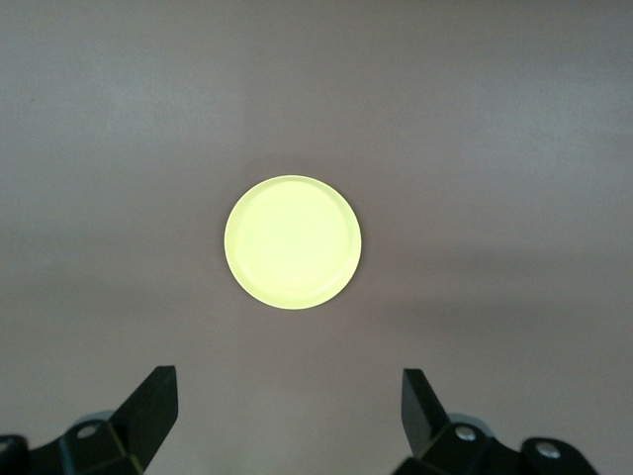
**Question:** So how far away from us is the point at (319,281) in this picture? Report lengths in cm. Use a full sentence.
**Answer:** From the viewpoint of this photo, the point at (319,281) is 53.7 cm away.

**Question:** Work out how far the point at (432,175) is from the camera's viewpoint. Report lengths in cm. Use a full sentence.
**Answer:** The point at (432,175) has a depth from the camera of 51.1 cm.

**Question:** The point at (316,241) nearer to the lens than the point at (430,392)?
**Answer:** Nope

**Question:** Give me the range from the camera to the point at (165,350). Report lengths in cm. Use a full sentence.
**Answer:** Measured from the camera, the point at (165,350) is 56.0 cm away.

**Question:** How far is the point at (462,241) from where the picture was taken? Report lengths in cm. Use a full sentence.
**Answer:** The estimated depth of the point at (462,241) from the camera is 52.8 cm.

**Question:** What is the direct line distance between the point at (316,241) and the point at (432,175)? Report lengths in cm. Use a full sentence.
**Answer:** The real-world distance between the point at (316,241) and the point at (432,175) is approximately 18.0 cm.

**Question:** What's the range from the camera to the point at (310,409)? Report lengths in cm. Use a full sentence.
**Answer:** From the look of it, the point at (310,409) is 57.7 cm from the camera.

